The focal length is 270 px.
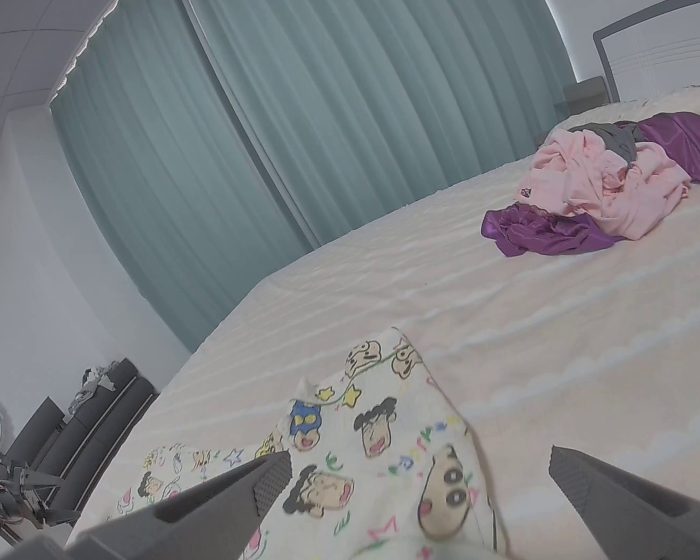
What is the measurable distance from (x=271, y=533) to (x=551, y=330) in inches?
11.24

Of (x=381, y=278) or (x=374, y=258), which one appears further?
(x=374, y=258)

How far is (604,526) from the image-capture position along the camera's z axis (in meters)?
0.033

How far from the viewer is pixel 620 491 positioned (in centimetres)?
3.3

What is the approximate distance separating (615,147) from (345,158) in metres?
1.347

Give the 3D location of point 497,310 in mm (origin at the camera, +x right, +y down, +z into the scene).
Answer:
(148, 29, 249)

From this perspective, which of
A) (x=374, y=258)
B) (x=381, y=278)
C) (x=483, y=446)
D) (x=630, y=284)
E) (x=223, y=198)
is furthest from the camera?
(x=223, y=198)

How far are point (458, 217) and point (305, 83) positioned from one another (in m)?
1.264

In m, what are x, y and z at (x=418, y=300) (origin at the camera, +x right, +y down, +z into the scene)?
(0.091, 0.027, 0.362)

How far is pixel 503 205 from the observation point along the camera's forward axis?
1.764ft

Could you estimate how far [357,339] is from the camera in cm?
36.4

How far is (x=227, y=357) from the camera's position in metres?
0.635

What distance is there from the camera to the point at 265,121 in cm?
145.7

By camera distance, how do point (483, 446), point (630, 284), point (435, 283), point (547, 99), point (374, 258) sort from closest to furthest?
point (483, 446) < point (630, 284) < point (435, 283) < point (374, 258) < point (547, 99)

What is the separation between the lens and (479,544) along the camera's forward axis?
0.273 ft

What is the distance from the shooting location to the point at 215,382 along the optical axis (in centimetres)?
54.1

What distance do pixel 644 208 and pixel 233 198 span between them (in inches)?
74.98

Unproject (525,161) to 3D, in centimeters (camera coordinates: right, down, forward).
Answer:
(65.0, -48.9, 89.0)

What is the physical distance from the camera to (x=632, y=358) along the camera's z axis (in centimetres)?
11.8

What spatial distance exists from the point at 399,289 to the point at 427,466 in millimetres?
306

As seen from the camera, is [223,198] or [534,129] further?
[223,198]

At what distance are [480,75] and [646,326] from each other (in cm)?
158.6

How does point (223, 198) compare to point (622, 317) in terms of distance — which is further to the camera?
point (223, 198)
